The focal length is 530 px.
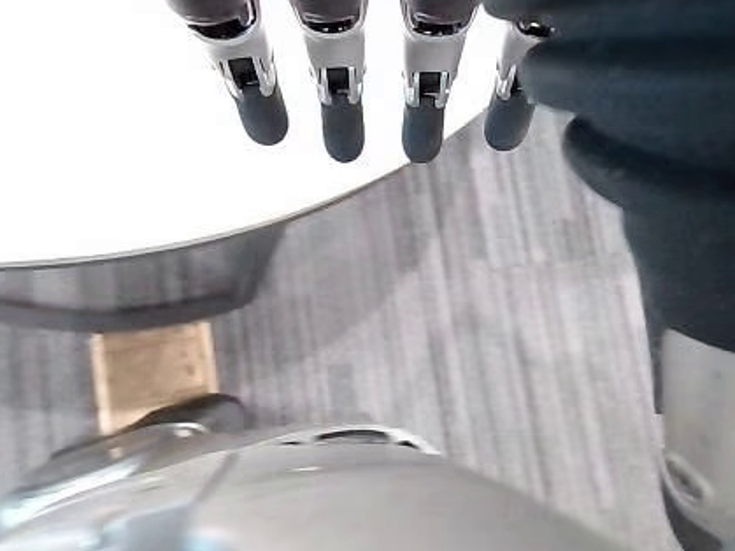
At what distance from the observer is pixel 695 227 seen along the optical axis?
0.198ft

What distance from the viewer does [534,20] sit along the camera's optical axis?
62mm

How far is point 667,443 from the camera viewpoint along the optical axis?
0.09 metres

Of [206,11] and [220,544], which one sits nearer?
[206,11]

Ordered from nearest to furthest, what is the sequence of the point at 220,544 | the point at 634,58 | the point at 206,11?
the point at 634,58 → the point at 206,11 → the point at 220,544

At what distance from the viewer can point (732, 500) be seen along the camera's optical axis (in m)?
0.09

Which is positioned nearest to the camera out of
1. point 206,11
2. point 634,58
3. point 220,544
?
point 634,58

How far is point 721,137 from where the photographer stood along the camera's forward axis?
53 mm

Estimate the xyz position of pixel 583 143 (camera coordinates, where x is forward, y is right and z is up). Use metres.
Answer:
(0.067, 0.028, 0.017)

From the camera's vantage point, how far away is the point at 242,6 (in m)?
0.11

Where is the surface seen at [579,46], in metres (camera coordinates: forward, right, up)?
(0.060, 0.025, 0.026)

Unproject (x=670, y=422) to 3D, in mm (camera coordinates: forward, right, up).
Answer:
(85, 51, -25)

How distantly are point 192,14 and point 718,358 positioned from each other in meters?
0.11

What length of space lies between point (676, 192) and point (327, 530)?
16.4 cm

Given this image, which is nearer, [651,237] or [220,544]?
[651,237]

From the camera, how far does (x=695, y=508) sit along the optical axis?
91mm

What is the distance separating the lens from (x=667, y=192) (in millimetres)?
60

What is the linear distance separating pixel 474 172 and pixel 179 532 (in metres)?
0.57

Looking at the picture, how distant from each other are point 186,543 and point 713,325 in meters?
0.19

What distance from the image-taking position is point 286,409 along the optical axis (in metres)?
0.59

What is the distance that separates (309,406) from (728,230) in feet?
1.86
